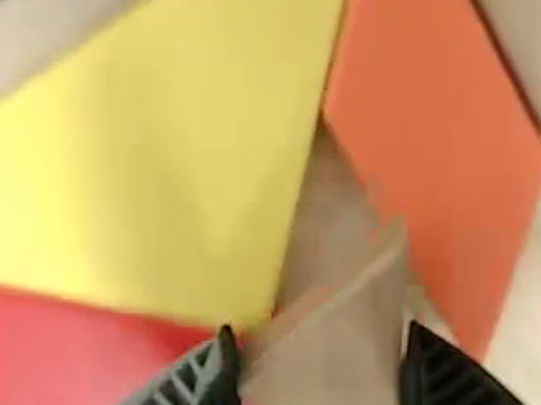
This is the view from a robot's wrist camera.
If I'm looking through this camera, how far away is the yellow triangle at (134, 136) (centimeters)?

Around 10.9 cm.

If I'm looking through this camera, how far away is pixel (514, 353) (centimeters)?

Around 12.9 cm.

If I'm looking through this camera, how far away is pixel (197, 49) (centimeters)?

Around 10.5 cm.

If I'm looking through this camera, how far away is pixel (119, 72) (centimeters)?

Around 10.7 cm.

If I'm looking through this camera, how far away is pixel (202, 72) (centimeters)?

Around 10.6 cm.

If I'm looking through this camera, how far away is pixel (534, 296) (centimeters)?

Around 12.6 cm.

